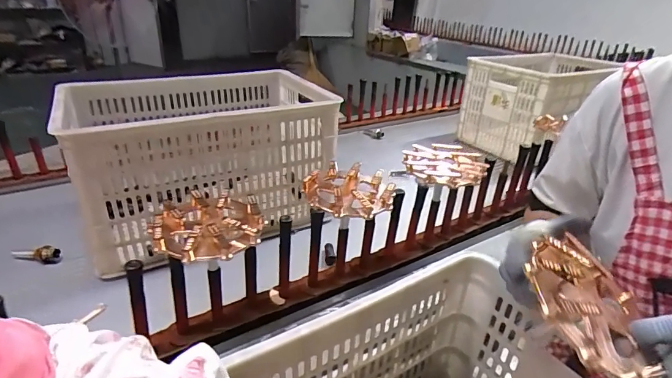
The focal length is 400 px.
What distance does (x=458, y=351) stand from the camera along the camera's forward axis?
66.6 cm

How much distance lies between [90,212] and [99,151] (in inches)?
4.45

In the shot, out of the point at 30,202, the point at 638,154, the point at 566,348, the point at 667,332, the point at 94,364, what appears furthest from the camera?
the point at 30,202

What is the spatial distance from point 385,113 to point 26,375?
134.6 cm

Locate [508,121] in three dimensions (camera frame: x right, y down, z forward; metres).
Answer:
(0.500, -0.196, 1.147)

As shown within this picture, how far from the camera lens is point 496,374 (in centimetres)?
61.6

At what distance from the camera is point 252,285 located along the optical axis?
605mm

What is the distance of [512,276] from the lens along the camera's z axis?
41.5 cm

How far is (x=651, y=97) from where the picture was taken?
48.2 cm

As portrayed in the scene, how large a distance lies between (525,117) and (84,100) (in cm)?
104.5

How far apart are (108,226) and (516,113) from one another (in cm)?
102.3

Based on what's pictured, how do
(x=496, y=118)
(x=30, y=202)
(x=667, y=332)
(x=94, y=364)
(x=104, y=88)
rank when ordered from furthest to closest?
(x=496, y=118) → (x=30, y=202) → (x=104, y=88) → (x=667, y=332) → (x=94, y=364)

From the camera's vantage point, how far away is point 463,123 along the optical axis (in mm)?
1280

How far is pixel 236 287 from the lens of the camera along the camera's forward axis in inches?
27.37

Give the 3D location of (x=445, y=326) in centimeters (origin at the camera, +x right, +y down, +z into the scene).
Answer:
(17.8, 22.4, 64.5)

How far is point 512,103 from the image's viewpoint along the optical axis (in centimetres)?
111.1

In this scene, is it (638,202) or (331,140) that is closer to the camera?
(638,202)

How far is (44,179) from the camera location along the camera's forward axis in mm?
834

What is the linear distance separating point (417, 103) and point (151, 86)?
39.85 inches

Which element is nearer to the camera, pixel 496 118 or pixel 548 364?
pixel 548 364

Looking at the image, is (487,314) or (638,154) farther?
(487,314)

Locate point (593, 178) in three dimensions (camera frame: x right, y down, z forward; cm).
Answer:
(36.7, -1.5, 56.5)

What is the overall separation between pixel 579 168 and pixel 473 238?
26.6 cm
